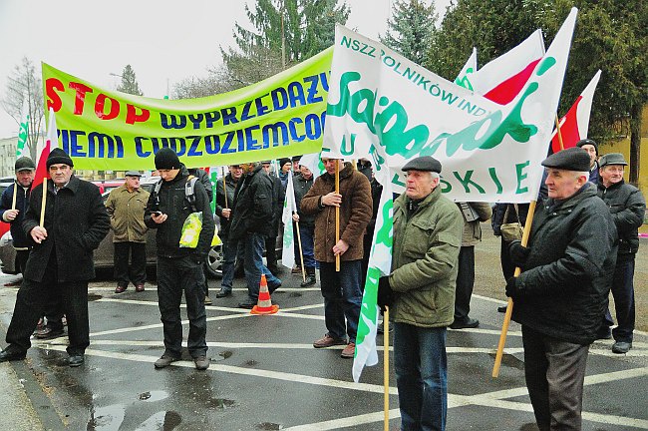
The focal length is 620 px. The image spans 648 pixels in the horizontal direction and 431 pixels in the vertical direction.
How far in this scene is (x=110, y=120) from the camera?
6137 mm

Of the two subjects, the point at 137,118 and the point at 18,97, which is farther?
the point at 18,97

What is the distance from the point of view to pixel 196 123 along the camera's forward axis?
6176 millimetres

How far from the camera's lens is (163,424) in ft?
14.7

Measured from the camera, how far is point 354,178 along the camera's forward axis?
19.6 ft

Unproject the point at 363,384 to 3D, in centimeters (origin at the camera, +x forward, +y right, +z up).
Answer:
(523, 33, -143)

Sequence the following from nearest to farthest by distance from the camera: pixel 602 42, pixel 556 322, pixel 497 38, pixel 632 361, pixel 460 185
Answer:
pixel 556 322, pixel 460 185, pixel 632 361, pixel 602 42, pixel 497 38

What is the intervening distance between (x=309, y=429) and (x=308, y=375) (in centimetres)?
115

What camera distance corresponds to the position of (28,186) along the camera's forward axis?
7262 mm

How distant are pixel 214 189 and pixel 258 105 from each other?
3628 mm

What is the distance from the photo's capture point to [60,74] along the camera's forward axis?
237 inches

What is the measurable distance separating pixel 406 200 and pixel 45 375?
377 centimetres

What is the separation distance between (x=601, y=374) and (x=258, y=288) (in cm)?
434

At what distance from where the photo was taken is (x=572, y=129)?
5781 millimetres

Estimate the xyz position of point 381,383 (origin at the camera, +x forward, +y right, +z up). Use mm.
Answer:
(5270, 488, -1430)

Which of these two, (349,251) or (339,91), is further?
(349,251)

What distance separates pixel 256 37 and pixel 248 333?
41465mm

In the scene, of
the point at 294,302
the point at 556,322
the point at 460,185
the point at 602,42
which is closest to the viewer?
the point at 556,322

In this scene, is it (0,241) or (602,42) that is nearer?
(0,241)

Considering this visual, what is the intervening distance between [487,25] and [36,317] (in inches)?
808

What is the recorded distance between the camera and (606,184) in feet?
19.9

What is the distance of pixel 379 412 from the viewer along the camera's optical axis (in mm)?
4645

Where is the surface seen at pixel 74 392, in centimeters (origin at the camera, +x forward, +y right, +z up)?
(519, -209, -148)
